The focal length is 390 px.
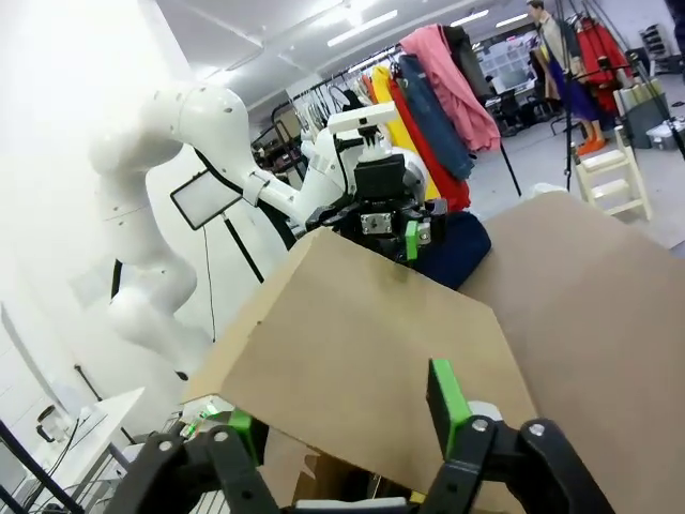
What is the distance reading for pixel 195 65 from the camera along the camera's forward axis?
10.706 feet

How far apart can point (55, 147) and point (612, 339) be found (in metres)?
1.628

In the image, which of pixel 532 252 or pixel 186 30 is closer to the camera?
pixel 532 252

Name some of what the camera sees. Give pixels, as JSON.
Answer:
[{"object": "lid", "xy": [364, 365]}]

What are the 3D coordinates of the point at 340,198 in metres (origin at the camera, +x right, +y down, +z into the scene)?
(-0.002, -0.079, 0.465)

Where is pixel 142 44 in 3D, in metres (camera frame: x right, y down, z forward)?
(-0.975, -1.073, 1.501)

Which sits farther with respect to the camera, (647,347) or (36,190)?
(36,190)

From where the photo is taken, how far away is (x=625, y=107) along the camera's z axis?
2570mm

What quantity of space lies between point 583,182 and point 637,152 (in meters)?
1.415

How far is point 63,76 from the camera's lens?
1.099 m

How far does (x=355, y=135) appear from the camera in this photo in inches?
16.56

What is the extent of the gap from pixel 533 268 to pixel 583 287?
0.113 meters

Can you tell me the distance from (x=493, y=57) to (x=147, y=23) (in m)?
5.748

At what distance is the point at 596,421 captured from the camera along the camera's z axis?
0.258m

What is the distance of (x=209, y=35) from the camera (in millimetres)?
2815

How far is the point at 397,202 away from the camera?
0.391 metres

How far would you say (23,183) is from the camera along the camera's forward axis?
106.1 cm
